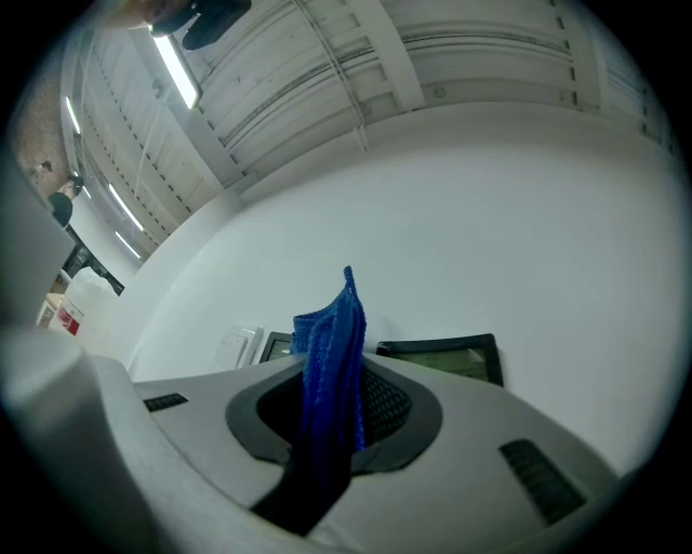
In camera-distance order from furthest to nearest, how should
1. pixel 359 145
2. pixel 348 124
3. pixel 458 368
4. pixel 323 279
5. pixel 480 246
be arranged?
pixel 348 124 → pixel 359 145 → pixel 323 279 → pixel 480 246 → pixel 458 368

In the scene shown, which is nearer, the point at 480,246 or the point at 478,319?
the point at 478,319

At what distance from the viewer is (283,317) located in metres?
0.18

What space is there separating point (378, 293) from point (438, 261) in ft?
0.22

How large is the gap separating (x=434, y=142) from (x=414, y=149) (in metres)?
0.10

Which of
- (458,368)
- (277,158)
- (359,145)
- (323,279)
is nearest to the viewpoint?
(458,368)

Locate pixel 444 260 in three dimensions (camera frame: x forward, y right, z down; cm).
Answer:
(14.2, 9.4, -1.3)

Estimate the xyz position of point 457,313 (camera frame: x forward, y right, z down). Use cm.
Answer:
(10.8, 8.4, 3.0)

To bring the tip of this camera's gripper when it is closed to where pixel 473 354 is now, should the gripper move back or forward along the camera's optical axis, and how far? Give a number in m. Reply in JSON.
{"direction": "back", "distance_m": 0.024}

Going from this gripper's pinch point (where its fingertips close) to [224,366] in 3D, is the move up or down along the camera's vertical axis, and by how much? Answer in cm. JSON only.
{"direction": "down", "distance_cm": 6.4}

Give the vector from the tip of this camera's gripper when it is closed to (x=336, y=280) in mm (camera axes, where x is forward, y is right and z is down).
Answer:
(84, -4, -45)

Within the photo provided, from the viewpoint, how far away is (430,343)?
3.69 inches

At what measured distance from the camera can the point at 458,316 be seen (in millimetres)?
106

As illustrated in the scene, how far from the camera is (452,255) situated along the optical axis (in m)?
0.14

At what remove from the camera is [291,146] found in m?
1.19

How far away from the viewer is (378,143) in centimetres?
74.6

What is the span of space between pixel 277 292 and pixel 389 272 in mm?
159

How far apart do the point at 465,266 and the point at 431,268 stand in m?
0.03

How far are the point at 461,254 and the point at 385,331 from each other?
0.10m

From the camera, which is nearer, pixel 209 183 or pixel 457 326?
pixel 457 326

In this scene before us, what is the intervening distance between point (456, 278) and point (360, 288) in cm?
9.1

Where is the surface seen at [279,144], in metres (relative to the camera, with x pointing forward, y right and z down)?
(1.182, -0.603, -1.167)

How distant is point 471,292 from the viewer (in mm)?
112

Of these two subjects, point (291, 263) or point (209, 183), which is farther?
point (209, 183)

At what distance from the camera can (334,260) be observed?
218 mm

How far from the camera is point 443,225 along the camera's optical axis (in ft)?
0.57

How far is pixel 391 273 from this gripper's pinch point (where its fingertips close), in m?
0.09
